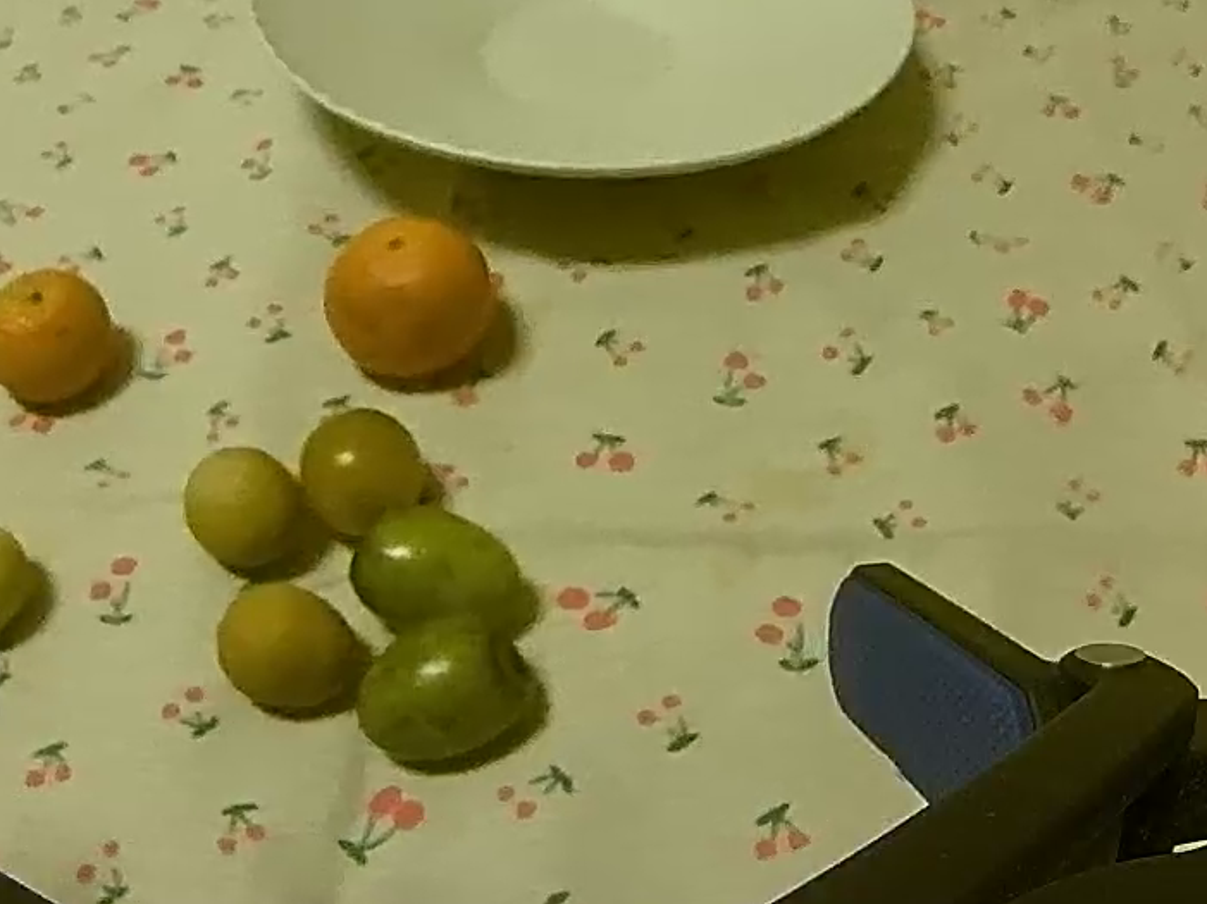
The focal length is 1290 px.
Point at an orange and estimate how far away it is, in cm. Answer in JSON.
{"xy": [410, 297], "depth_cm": 30.6}
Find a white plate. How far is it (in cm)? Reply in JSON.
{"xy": [829, 99], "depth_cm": 35.0}
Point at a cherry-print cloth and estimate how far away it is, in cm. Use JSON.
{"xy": [1190, 288], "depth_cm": 31.6}
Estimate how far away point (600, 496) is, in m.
0.290
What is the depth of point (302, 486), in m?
0.281
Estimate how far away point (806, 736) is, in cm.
23.4
